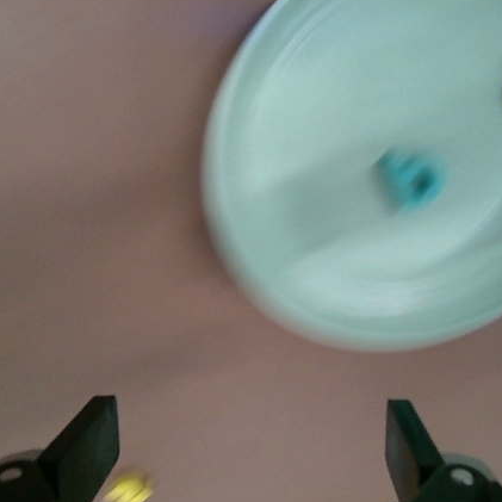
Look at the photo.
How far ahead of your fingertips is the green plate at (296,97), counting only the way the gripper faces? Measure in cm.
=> 5.9 cm
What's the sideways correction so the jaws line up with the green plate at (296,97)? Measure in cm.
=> 1.6 cm right
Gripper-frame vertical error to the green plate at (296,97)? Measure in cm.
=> 11.9 cm up
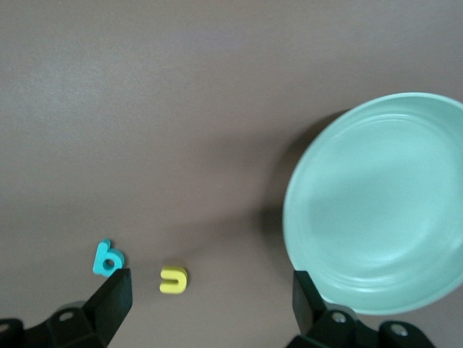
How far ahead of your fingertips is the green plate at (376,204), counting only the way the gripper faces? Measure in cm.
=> 9.6 cm
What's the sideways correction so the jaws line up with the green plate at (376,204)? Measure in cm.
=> 14.5 cm right
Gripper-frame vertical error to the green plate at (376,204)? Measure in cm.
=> 2.2 cm up
